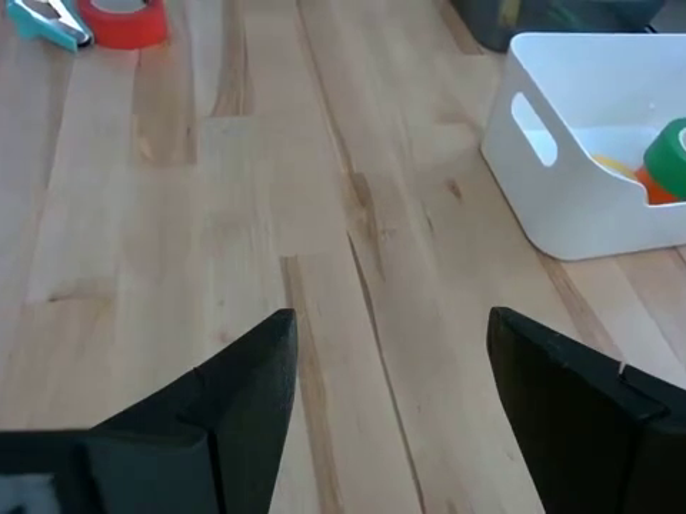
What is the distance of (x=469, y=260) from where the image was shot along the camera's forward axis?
0.956 feet

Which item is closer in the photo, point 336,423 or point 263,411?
point 263,411

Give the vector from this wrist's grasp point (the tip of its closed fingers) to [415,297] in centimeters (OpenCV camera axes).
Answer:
(2.8, 0.5, 16.3)

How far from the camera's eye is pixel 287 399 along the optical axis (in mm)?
93

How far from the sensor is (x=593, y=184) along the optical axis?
24.2cm

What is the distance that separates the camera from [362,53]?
41.1 cm

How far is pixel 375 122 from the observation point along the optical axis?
14.13 inches

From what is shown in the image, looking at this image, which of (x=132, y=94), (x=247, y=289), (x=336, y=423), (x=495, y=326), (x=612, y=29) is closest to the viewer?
(x=495, y=326)

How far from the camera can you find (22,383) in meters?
0.220

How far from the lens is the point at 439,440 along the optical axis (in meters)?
0.225

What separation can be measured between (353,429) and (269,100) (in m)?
0.251

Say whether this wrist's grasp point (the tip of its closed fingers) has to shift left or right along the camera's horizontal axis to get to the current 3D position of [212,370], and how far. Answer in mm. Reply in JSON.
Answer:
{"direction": "left", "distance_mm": 35}

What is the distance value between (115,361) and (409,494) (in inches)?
6.08

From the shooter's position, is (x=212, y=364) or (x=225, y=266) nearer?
(x=212, y=364)

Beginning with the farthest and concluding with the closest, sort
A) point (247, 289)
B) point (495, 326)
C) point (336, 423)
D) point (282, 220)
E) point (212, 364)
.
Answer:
point (282, 220), point (247, 289), point (336, 423), point (495, 326), point (212, 364)

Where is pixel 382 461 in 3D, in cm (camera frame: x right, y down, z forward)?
(1.9, 9.6, 21.7)

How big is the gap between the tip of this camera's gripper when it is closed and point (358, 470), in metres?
0.132

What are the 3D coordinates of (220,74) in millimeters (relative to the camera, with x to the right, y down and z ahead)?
(-96, -144, 370)

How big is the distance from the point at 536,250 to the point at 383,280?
109mm

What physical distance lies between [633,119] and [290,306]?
335mm

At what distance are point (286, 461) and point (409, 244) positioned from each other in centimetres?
14.6

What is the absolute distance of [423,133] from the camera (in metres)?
0.358

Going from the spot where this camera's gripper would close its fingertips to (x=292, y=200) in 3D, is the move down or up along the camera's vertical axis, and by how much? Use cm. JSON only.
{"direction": "up", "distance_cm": 5.5}

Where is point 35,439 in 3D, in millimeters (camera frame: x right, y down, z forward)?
(-23, 14, 35)

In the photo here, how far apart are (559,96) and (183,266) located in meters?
0.297

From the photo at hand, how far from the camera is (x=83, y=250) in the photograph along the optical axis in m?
0.265

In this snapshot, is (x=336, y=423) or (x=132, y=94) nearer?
(x=336, y=423)
